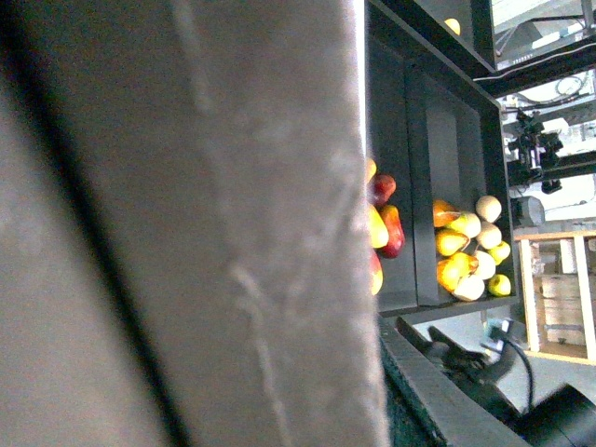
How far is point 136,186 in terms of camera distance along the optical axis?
0.063 meters

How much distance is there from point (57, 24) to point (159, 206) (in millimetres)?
31

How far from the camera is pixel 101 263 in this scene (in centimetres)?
6.8

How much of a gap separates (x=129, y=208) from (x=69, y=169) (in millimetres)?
12

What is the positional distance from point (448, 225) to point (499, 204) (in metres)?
0.277

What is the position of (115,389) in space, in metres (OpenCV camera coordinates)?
(-0.034, 0.030, 0.069)

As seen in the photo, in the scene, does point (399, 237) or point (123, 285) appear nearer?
point (123, 285)

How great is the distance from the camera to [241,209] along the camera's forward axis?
0.063 m

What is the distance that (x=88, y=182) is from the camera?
2.49 inches

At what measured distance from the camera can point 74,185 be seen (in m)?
0.064

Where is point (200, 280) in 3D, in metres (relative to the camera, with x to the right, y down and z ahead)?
(-0.017, 0.009, 0.066)

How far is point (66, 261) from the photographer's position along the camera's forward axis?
64 millimetres

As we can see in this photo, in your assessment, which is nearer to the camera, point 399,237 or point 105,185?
point 105,185

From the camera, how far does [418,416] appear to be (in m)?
0.067

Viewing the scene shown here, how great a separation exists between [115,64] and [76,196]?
0.023m

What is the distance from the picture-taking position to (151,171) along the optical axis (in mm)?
62

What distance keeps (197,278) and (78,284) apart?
0.021 metres

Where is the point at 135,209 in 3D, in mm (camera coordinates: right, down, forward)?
(-28, -3, 64)

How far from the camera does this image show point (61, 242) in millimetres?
63
